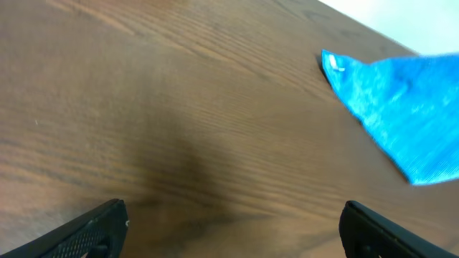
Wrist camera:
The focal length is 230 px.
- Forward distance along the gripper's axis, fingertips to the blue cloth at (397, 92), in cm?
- 29.5 centimetres
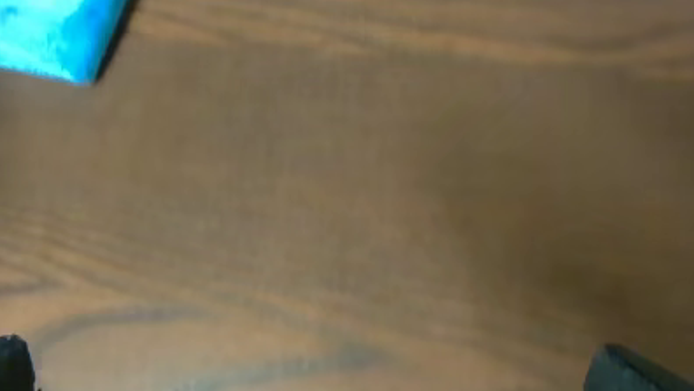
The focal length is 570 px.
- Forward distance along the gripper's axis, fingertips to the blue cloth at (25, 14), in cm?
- 31.9 centimetres
